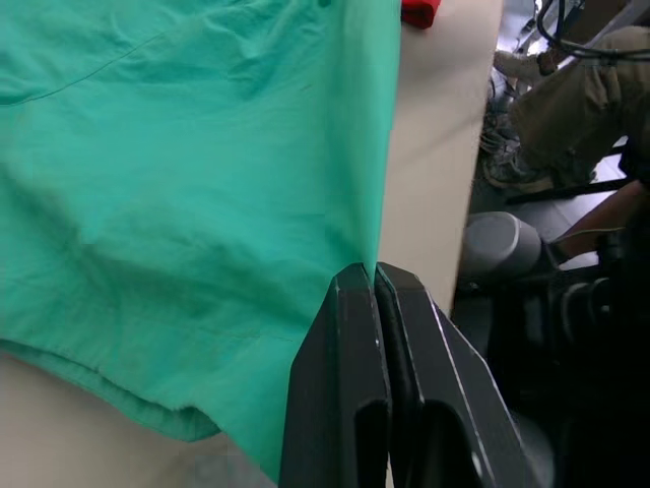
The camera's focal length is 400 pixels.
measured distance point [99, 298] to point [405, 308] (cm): 14
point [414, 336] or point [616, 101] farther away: point [616, 101]
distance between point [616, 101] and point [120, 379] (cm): 123
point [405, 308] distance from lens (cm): 7
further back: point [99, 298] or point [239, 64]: point [239, 64]
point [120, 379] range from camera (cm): 14
